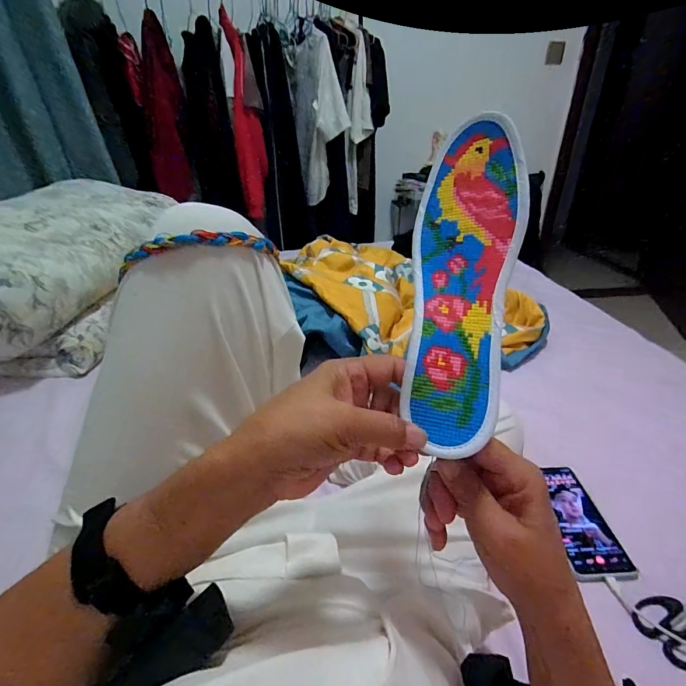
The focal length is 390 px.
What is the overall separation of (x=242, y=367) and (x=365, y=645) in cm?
21.6

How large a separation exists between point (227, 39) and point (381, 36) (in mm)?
587

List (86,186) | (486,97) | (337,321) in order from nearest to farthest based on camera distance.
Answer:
1. (337,321)
2. (86,186)
3. (486,97)

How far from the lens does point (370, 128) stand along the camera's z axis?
64.33 inches

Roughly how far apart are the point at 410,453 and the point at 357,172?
1.716m

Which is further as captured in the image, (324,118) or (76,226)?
(324,118)

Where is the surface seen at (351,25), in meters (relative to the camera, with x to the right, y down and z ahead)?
(0.034, -1.273, 1.556)

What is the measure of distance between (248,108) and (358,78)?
462mm

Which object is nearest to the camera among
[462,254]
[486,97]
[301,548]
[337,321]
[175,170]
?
[462,254]

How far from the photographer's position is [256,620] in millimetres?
259

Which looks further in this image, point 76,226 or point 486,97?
point 486,97

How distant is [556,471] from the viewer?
602 millimetres

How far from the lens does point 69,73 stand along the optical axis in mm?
1290

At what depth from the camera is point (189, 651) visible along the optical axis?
0.218 meters

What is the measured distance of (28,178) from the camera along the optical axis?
123.9 centimetres

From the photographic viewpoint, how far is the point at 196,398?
1.034ft

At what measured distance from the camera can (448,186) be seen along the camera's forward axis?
29.5 cm

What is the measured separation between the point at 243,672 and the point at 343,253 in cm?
94.0

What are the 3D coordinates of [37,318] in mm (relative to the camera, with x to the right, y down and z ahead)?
(-579, -47, 735)

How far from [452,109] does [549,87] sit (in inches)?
22.13

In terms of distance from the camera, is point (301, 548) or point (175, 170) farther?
point (175, 170)

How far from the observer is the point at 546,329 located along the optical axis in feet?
3.025

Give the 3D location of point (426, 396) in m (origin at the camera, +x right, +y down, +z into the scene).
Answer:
(0.054, 0.035, 0.251)
